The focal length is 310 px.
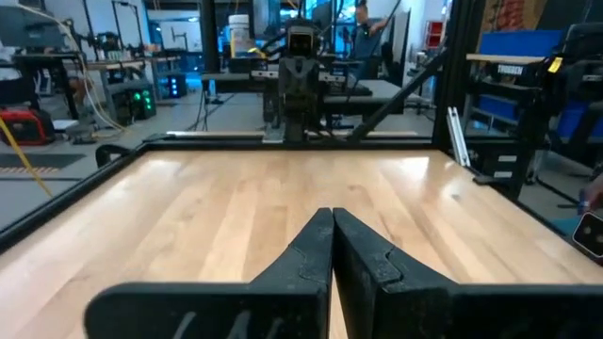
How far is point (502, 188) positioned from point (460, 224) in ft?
0.59

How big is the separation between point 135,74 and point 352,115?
4.73m

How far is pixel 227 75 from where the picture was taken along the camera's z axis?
1.08 m

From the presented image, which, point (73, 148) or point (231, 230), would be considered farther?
point (73, 148)

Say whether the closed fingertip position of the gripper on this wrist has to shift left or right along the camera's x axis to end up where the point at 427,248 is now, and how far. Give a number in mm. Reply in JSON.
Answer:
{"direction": "right", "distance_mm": 150}

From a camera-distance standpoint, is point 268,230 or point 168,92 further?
point 168,92

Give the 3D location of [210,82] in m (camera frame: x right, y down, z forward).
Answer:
(-0.338, -0.326, 1.101)

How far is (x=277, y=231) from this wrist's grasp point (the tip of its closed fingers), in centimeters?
33.2

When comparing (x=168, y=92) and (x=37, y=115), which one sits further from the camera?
(x=168, y=92)

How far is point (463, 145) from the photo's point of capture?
0.69 metres

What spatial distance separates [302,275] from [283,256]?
1.1cm

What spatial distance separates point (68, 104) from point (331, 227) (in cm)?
503.2

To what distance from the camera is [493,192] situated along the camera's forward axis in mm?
545

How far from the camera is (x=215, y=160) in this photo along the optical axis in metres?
0.69

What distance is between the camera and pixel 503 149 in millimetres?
766

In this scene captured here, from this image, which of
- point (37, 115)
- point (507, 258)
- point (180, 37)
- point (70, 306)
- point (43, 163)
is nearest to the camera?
point (70, 306)

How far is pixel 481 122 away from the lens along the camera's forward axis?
11.957ft

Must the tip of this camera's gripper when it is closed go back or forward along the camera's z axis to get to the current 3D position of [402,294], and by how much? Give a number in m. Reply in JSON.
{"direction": "back", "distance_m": 0.060}

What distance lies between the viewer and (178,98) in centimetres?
543.2

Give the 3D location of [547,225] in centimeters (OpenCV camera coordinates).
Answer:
(35.8, 7.8, 44.4)

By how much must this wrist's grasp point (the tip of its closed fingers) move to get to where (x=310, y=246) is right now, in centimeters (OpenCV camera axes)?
(-0.9, -0.1, -3.5)

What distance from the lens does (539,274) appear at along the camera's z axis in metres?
0.35

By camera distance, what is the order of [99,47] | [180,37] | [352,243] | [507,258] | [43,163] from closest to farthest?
[352,243] < [507,258] < [43,163] < [99,47] < [180,37]

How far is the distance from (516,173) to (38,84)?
5154 mm

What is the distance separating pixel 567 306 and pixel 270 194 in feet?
1.69

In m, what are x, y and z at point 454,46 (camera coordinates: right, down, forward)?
(0.341, -0.285, 0.685)

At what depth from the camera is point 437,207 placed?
1.616ft
